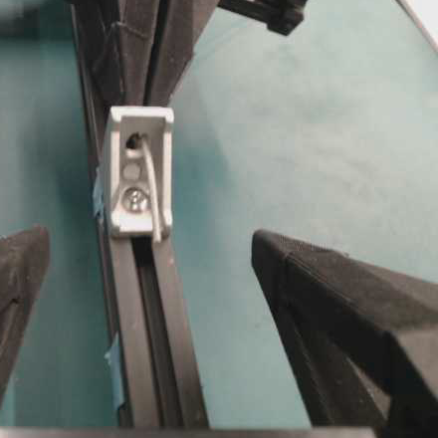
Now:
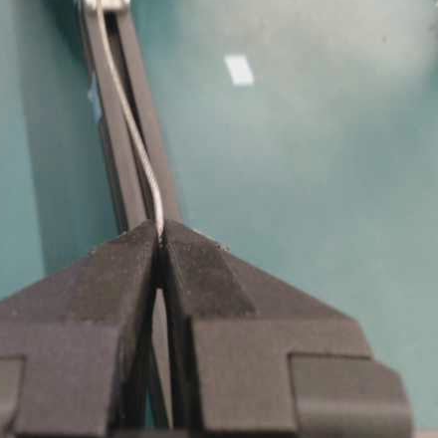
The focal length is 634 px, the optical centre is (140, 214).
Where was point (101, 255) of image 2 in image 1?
moved
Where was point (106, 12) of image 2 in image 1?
[137, 236]
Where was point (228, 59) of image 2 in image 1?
hidden
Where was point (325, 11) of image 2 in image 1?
[409, 220]
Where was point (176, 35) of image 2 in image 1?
[224, 251]
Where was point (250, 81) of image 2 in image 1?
hidden
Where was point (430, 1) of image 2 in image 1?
out of view
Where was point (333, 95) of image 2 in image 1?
hidden
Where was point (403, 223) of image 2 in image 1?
out of view
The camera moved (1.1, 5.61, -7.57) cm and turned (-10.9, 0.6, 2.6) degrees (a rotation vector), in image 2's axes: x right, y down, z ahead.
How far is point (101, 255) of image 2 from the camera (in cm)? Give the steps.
Same point in image 1: it moved, so can't triangulate
Depth by eye: about 10.2 cm
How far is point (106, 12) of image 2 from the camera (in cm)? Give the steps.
Same point in image 1: (137, 236)
Lens distortion: small
Corrected for the turn = (137, 236) rotated by (10.9, -0.6, -2.6) degrees = (129, 115)
Disparity in y = 115 - 12 = 103 px
Pixels from centre = 115 - 214 = -99 px
Depth = (focal length * move down - pixels from centre * move ahead) / disparity = (634 * 5.61 - (-99) * (-7.57)) / 103 = (3556.74 - 749.43) / 103 = 2807.31 / 103 = 27.3 cm
